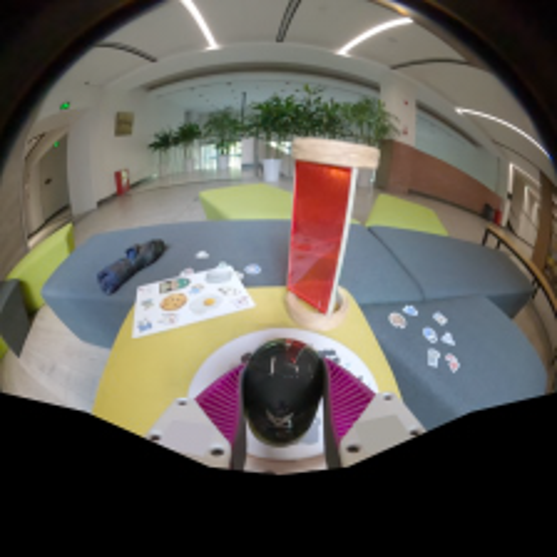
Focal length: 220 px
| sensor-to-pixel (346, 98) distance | 3.25 metres. |
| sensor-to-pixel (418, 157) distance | 3.74 metres. |
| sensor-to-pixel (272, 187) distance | 1.33 metres. |
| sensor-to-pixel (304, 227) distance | 0.27 metres. |
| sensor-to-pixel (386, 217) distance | 0.98 metres. |
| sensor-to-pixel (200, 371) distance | 0.24 metres. |
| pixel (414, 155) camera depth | 3.72 metres. |
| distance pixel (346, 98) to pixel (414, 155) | 2.03 metres. |
